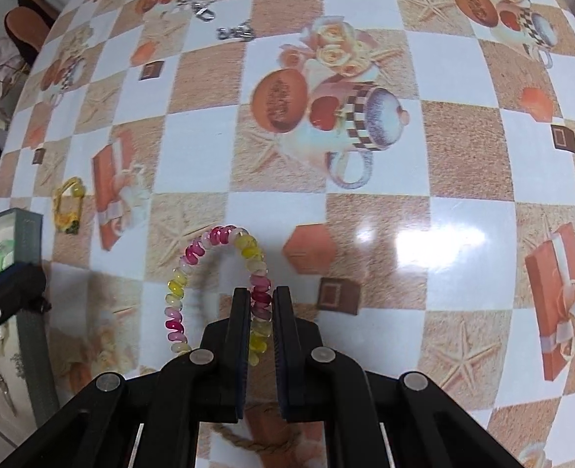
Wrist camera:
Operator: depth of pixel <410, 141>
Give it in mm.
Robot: 175 millimetres
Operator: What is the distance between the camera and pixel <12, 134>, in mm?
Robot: 284 millimetres
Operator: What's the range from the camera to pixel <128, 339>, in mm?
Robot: 203 millimetres
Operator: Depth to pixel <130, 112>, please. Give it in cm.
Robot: 23.0 centimetres
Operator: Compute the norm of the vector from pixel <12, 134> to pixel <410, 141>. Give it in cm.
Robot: 49.2 centimetres
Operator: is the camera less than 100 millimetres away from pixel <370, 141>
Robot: no
